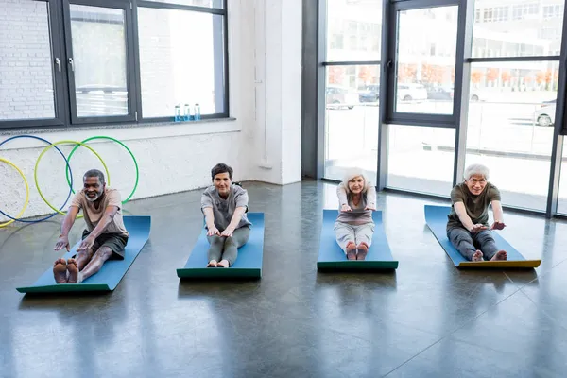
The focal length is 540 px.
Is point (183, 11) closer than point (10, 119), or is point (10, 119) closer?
point (10, 119)

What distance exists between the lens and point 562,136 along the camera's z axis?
5578 millimetres

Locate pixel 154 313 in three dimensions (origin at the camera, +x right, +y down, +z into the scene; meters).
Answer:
(-0.81, 0.78, 3.40)

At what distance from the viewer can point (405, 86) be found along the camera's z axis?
675cm

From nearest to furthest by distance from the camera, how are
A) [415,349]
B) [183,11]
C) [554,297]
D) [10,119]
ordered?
[415,349] → [554,297] → [10,119] → [183,11]

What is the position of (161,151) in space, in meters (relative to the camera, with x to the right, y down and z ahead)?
(-1.53, -0.47, 6.77)

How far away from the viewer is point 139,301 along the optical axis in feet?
11.7

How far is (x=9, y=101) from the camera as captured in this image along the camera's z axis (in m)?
5.56

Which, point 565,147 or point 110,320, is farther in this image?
point 565,147

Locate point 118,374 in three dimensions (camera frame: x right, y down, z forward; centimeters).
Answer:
(-82, 92, 268)

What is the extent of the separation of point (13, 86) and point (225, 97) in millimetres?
2751

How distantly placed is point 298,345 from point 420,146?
4.64 metres

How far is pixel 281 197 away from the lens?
6.70m

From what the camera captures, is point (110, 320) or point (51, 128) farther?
point (51, 128)

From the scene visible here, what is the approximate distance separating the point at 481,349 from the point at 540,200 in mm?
3922

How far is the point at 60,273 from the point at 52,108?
9.23 ft

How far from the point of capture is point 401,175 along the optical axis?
7391 mm

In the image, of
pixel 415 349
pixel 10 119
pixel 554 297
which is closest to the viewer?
pixel 415 349

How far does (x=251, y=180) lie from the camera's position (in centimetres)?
779

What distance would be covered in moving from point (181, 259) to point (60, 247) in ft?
3.10

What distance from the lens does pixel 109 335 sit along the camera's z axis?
3088 millimetres

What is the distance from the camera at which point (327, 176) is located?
7906mm

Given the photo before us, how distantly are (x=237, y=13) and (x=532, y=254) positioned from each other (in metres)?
4.89
